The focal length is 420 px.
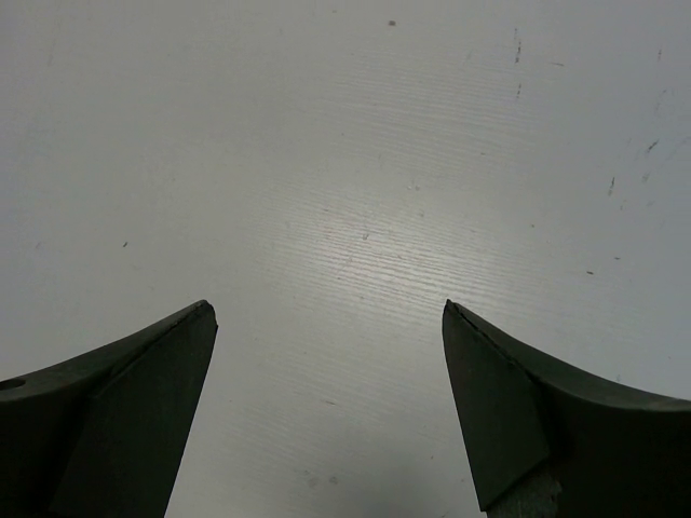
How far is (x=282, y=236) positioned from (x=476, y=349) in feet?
0.83

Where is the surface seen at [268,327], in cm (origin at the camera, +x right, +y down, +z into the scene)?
(-6.0, 4.8, 33.0)

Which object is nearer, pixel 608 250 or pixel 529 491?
pixel 529 491

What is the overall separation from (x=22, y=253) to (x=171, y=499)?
0.845 feet

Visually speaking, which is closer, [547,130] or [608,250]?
[608,250]

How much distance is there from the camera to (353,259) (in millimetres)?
331

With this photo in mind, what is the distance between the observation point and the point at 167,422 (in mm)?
112

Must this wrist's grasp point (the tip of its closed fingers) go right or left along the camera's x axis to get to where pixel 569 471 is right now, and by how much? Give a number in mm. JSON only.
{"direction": "right", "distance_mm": 42}

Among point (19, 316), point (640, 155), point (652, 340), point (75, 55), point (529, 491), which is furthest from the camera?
point (75, 55)

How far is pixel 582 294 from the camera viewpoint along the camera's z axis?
0.981 ft

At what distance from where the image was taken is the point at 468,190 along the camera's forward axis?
1.077ft

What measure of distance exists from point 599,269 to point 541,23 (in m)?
0.21

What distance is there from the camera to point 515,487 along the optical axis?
0.284 feet

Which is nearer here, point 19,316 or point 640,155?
point 640,155

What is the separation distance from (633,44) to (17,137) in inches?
21.98

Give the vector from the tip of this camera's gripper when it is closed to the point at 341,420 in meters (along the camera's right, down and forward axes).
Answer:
(0.003, 0.096, 0.157)

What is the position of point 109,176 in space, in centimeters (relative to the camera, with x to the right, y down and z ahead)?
(-21.6, -8.1, 38.3)

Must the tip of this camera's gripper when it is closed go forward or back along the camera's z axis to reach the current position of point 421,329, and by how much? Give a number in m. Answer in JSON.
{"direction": "forward", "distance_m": 0.162}

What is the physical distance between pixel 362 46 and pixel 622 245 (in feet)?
0.87

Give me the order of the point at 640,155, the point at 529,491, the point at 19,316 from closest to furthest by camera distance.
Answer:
1. the point at 529,491
2. the point at 640,155
3. the point at 19,316

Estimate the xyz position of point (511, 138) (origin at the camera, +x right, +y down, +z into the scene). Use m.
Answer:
(0.131, -0.100, 0.332)

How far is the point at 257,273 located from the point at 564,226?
0.779 ft

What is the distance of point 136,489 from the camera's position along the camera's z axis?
0.314 ft

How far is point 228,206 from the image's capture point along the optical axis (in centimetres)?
35.8

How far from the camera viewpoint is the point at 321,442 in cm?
30.6

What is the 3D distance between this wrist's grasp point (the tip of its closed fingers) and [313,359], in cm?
17.9

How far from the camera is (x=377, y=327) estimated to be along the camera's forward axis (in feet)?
1.04
